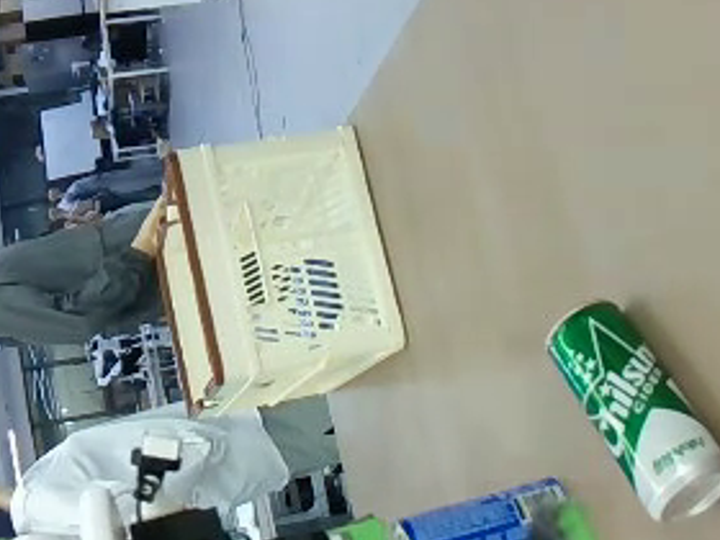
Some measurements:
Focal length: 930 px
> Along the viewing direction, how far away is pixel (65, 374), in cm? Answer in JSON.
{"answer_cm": 516.6}
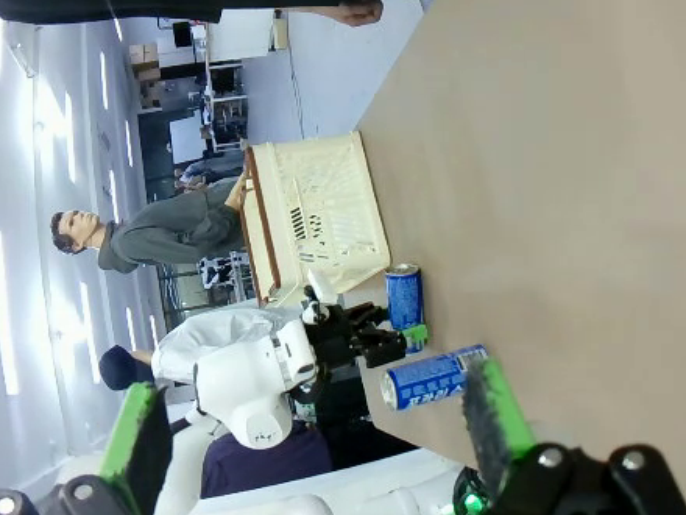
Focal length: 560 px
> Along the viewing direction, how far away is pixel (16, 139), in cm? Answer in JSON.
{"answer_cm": 376.7}
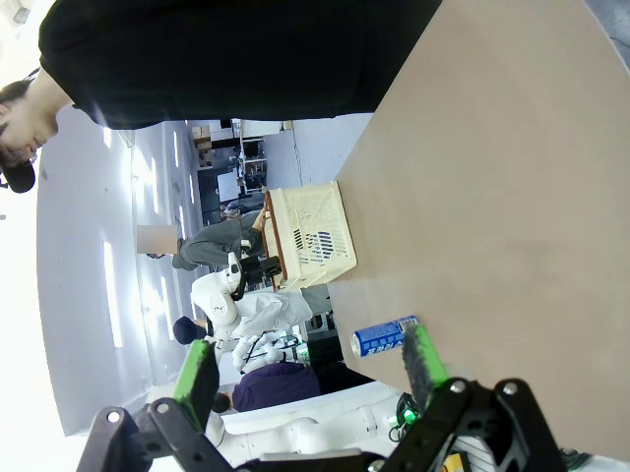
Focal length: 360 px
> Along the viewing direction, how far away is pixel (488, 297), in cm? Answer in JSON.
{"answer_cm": 43.6}
